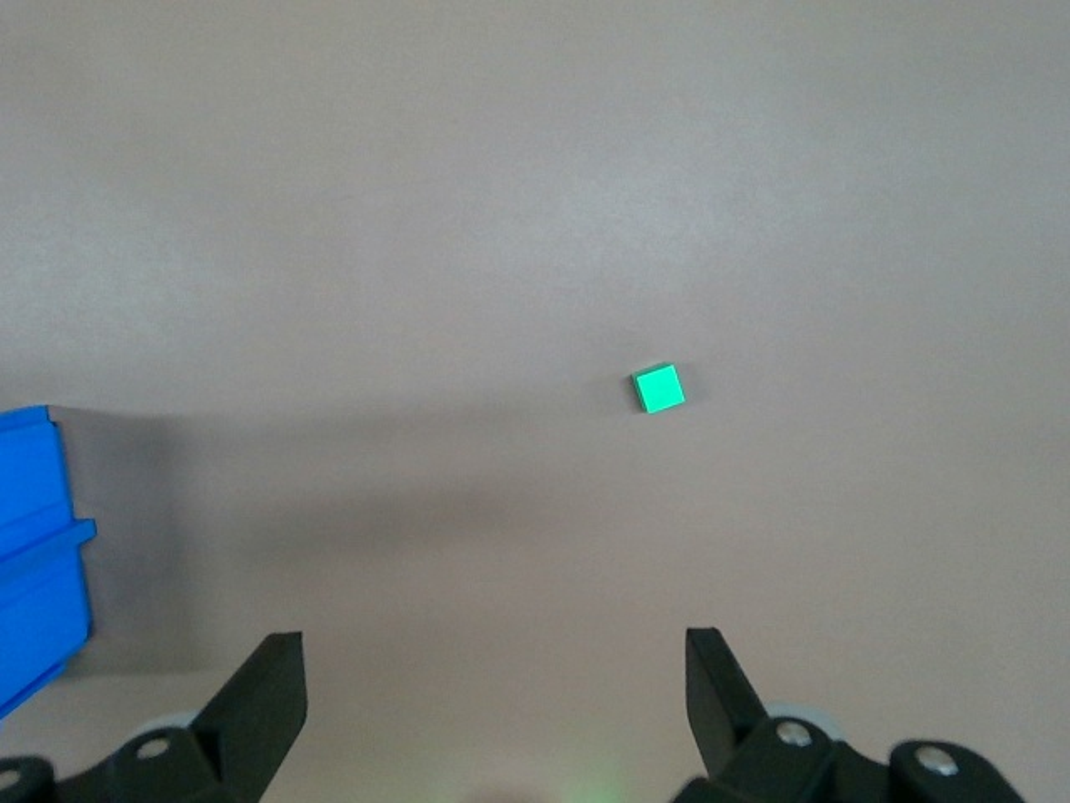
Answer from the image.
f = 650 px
What's the green cube's width, in centimeters?
3.9
what is distance between the green cube seen at (x=659, y=387) and the bin seen at (x=32, y=584)
[centimeters]
58.3
